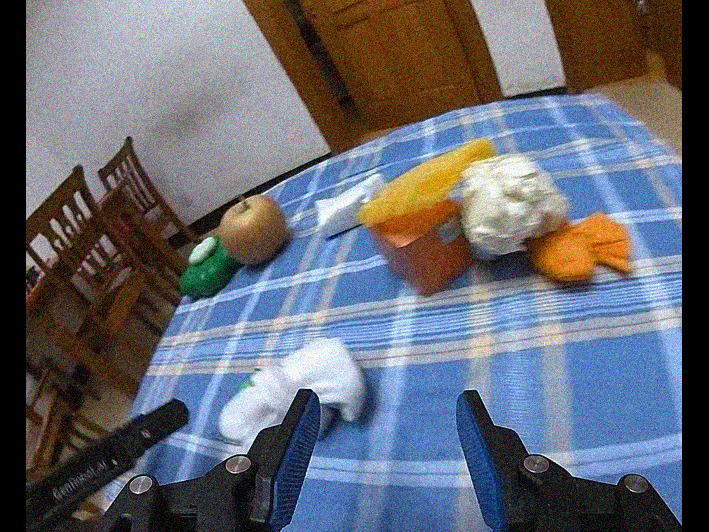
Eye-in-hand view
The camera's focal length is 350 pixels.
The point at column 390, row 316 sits 21.2 centimeters from the camera.
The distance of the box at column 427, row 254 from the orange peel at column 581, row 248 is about 8.7 centimeters.
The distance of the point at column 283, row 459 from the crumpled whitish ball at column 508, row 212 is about 14.4 centimeters.
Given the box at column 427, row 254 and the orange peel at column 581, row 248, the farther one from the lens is the box.
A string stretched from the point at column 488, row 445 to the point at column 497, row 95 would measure 187.5 centimeters.
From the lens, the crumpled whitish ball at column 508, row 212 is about 15.5 centimeters away.
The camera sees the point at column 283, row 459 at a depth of 7.6 centimeters.
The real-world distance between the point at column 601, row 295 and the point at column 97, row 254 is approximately 159.1 centimeters.
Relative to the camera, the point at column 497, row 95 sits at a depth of 154.1 centimeters.
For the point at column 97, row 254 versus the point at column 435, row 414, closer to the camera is the point at column 435, row 414.
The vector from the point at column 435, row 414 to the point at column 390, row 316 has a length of 7.4 centimeters.
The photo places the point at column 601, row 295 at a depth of 15.1 centimeters.
